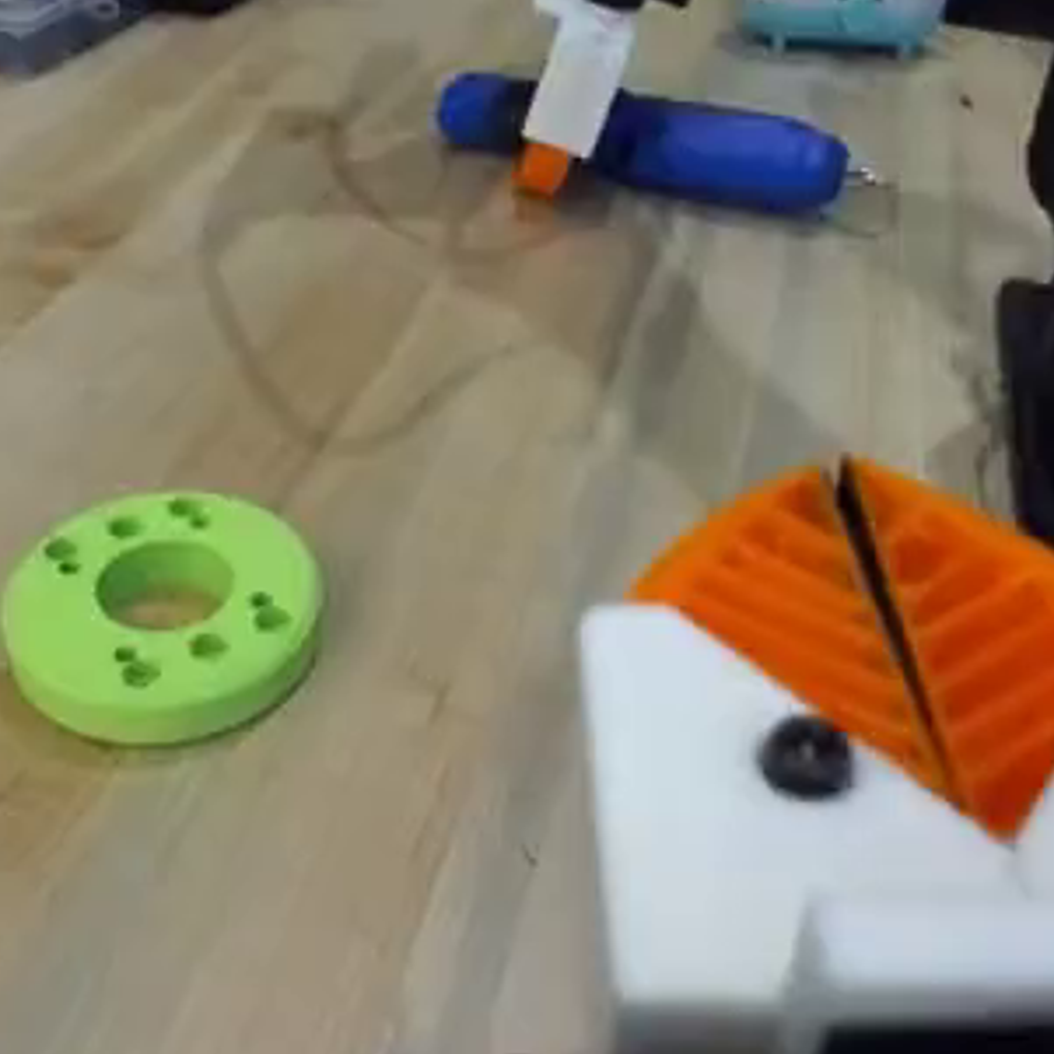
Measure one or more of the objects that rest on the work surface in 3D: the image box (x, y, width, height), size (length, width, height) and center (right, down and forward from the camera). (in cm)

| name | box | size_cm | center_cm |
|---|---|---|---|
| green plastic ring | [0, 490, 322, 256] | [8.4, 8.3, 2.0] | [-10.3, 2.8, 36.7] |

